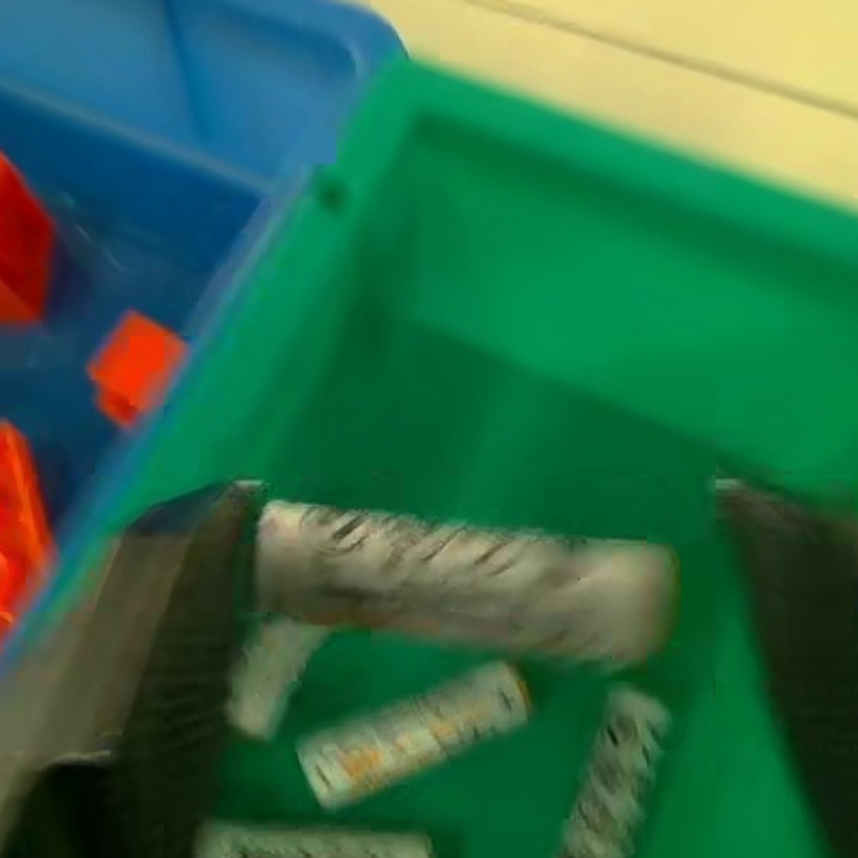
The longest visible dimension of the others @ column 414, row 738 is 50 mm.
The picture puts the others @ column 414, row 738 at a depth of 180 mm.
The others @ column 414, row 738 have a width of 14 mm.
